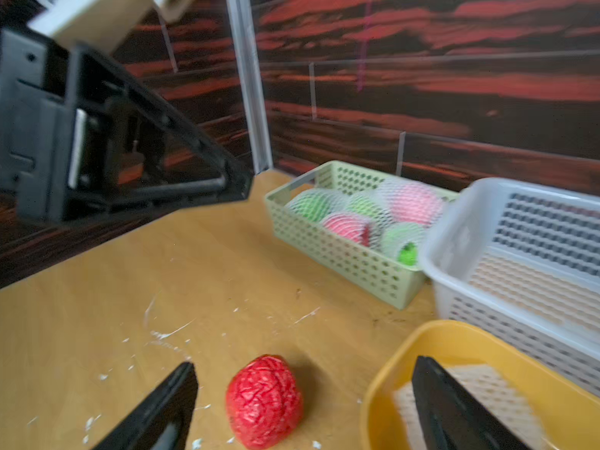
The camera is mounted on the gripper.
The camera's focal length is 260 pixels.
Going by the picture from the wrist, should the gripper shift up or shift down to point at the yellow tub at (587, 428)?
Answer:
Down.
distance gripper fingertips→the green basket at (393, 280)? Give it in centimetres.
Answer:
26.6 centimetres.
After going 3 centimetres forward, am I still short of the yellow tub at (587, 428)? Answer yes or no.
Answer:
Yes.
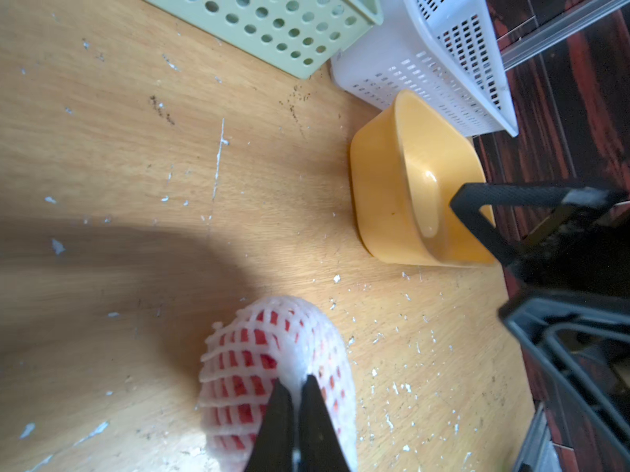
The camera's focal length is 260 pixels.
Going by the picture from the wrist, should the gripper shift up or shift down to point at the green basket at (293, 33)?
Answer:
Up.
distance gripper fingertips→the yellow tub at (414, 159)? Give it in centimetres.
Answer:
34.9 centimetres.
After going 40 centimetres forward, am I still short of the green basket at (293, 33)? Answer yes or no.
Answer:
No.
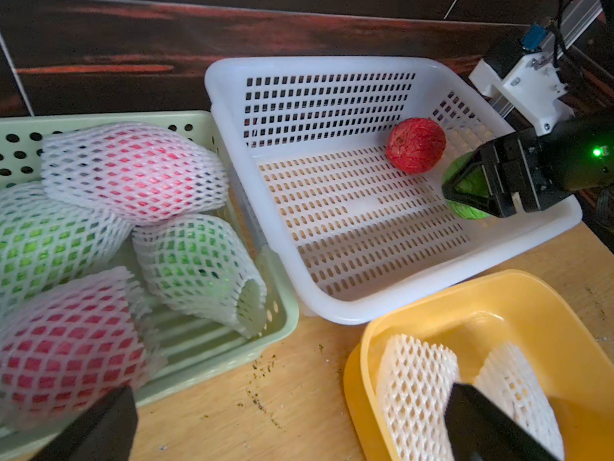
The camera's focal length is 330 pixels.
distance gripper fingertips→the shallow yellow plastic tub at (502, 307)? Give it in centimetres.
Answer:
34.1 centimetres.
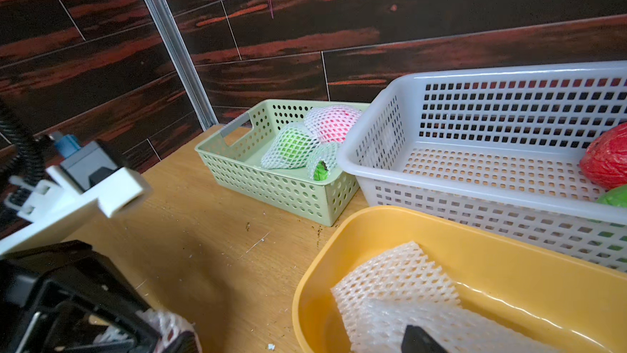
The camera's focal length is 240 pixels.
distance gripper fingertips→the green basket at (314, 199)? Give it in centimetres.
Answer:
23.2 centimetres.
